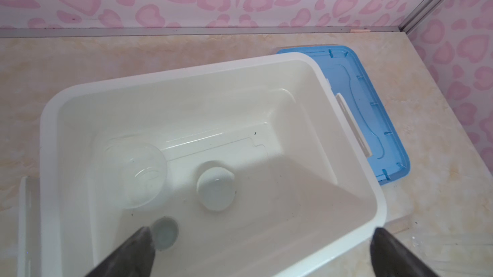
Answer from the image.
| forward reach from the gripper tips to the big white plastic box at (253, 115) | 12.5 inches. |
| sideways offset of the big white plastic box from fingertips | 0.3 inches to the left. |
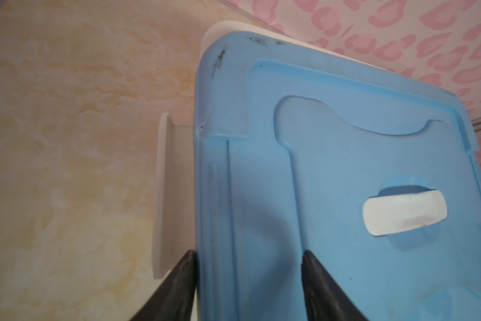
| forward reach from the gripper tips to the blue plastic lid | 2.4 inches. |
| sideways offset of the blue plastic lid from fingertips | 2.0 inches to the right. |
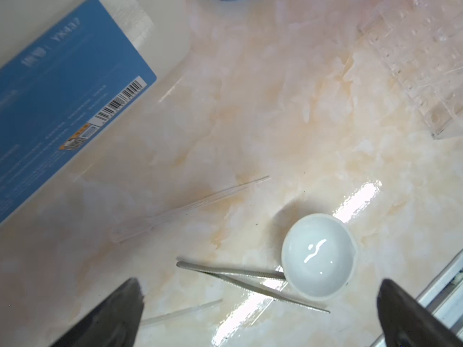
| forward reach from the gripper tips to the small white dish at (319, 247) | 3.8 inches. |
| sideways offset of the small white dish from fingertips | 2.3 inches to the right. |
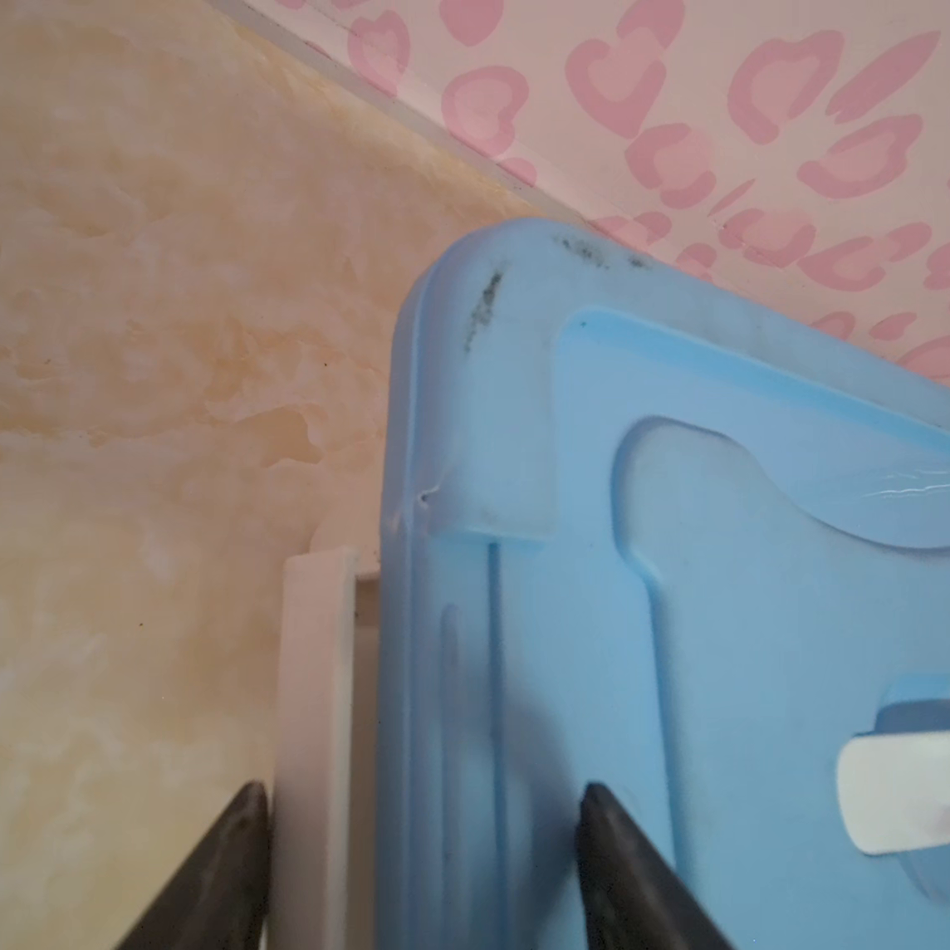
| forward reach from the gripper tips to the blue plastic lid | 1.8 inches. |
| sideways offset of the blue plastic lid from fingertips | 2.8 inches to the right. |
